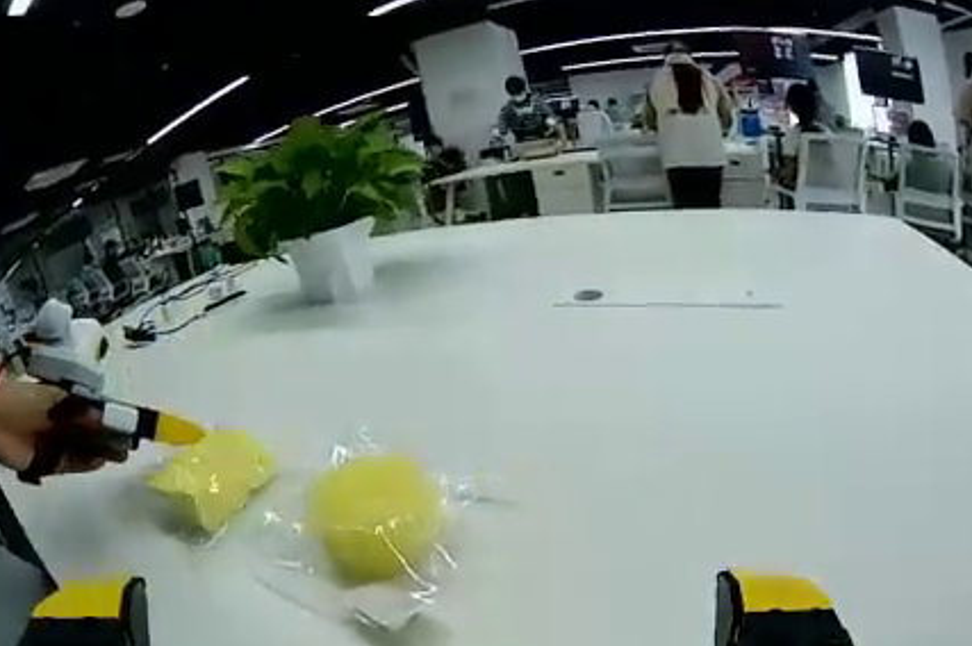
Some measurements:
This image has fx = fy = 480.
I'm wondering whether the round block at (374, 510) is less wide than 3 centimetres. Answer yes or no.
No
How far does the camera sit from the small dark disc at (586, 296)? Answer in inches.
Close to 23.2 inches.
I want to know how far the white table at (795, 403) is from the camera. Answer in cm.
Somewhere near 29.6 centimetres.
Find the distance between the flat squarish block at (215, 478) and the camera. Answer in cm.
33.4 centimetres.
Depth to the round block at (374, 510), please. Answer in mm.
Roughly 263 millimetres from the viewpoint.
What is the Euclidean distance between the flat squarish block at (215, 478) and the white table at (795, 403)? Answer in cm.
Just about 45.4 centimetres.
